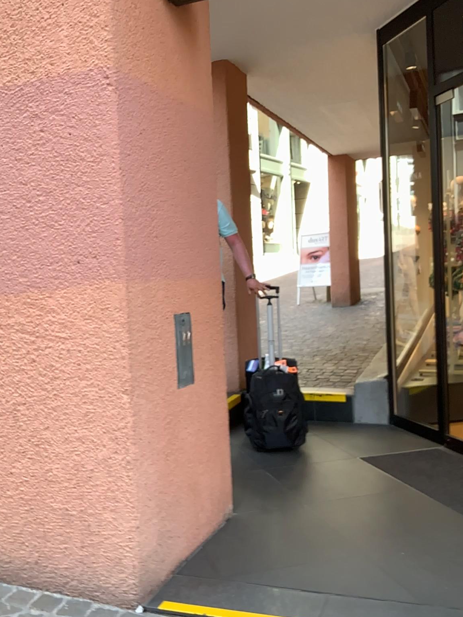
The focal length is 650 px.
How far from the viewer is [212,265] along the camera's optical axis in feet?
9.86

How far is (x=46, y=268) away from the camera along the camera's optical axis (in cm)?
233

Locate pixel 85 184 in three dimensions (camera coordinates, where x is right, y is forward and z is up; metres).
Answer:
(-0.51, 2.25, 0.44)

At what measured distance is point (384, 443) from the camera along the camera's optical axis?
428 centimetres

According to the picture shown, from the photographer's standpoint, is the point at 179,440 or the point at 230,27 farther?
the point at 230,27

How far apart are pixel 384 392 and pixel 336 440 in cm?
57

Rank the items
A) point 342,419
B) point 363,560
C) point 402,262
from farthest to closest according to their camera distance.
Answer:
point 342,419 > point 402,262 > point 363,560

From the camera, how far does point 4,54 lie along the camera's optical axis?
7.64ft

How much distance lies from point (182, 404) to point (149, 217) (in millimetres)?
781

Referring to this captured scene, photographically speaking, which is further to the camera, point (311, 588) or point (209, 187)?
point (209, 187)

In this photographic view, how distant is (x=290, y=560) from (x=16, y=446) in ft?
3.79

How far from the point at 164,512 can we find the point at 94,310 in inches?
32.7

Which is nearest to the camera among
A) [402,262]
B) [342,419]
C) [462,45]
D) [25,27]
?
[25,27]

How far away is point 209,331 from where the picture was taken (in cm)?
294

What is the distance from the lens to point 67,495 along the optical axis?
2.35 meters

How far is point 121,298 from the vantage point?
7.41 feet

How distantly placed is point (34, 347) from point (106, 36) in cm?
113

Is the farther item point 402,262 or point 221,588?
point 402,262

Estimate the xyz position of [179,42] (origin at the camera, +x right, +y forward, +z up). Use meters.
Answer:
(-0.22, 2.73, 1.12)

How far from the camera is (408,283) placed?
14.8 feet

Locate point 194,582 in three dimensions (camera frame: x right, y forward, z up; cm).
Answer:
(-14, 241, -102)

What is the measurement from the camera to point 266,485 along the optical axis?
137 inches

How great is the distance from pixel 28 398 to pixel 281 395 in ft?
6.76
